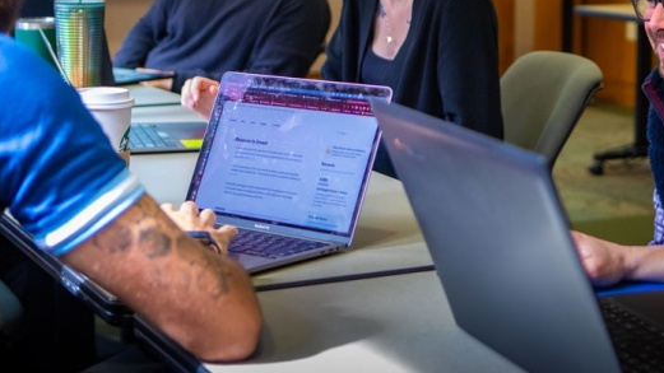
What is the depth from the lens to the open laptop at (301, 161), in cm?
180.8
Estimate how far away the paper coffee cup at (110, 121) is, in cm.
202.5
